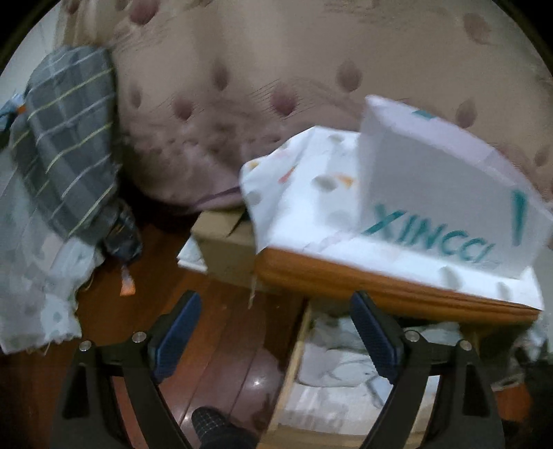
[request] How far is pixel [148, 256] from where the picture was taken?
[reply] 77.8 cm
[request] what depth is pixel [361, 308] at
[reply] 9.5 cm
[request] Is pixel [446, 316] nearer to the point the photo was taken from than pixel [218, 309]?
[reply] yes
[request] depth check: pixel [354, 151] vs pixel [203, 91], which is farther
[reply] pixel [203, 91]
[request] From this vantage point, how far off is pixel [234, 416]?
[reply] 41.0 cm
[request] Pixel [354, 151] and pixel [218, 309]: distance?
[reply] 59.1 cm
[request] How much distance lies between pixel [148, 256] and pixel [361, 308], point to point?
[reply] 89.6 cm
